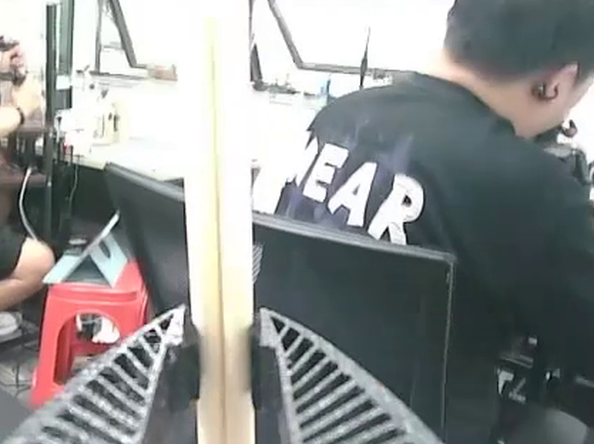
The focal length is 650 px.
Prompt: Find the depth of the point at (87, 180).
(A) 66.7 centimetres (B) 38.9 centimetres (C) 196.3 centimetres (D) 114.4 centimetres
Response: C

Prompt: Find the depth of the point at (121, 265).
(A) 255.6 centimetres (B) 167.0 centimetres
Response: B

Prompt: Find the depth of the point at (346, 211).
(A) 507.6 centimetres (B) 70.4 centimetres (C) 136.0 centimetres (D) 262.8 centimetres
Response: B

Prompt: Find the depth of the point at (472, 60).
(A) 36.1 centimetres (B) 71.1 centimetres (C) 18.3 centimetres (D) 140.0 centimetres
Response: B

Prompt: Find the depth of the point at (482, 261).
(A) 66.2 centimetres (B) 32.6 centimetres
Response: A

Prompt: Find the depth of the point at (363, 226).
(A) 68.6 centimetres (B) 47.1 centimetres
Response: A

